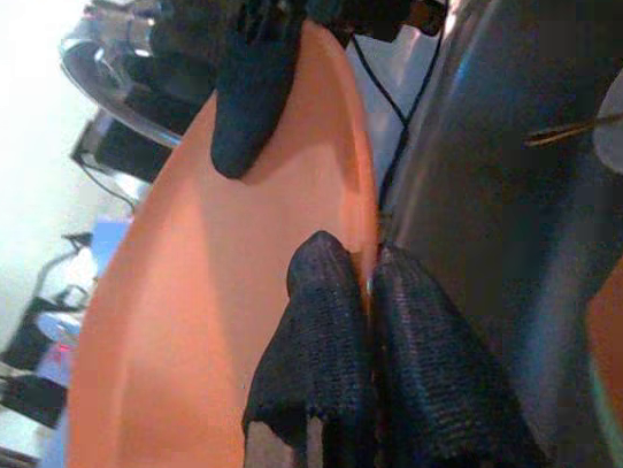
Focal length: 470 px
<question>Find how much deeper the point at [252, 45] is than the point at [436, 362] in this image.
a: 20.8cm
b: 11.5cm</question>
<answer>b</answer>
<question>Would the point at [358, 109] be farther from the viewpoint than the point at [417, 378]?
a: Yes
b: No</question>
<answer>a</answer>
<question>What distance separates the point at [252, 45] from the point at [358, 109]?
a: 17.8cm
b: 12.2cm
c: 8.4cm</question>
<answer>c</answer>
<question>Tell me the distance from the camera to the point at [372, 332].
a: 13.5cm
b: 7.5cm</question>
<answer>b</answer>
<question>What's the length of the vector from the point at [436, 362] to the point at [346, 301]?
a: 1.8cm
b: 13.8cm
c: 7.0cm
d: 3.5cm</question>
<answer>a</answer>
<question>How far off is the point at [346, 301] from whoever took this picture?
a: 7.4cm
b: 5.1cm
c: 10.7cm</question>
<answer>a</answer>
